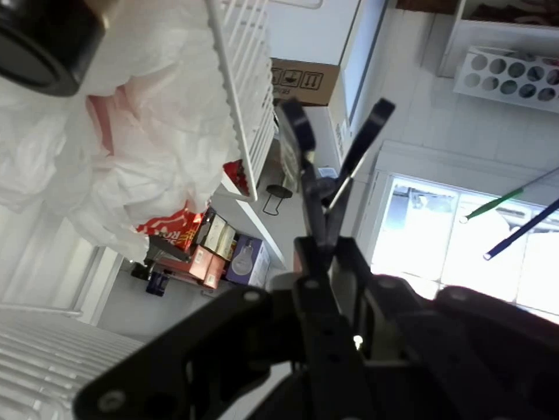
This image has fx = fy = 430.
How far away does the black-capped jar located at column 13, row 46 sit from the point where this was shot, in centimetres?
approximately 11.0 centimetres
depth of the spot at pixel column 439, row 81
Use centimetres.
approximately 171.1 centimetres
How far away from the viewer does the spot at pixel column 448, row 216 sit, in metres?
approximately 1.602 metres
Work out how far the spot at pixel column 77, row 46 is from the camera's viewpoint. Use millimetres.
approximately 119 millimetres
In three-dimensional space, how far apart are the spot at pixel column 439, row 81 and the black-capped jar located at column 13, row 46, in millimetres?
approximately 1801 millimetres
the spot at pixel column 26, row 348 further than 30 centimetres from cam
no
